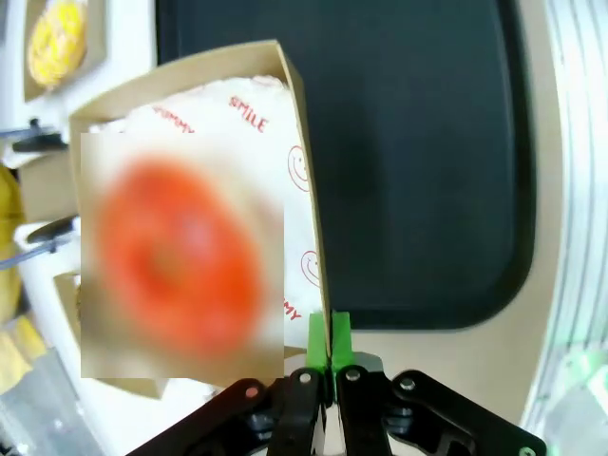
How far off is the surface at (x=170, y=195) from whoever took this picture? ~0.145 m
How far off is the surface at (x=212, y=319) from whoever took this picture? ~0.148 m
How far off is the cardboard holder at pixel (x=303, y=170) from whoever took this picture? ~0.133 m
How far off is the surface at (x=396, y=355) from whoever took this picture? ~0.257 m
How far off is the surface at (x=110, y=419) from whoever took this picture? ~0.414 m
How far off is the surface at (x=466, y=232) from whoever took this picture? ~0.221 m
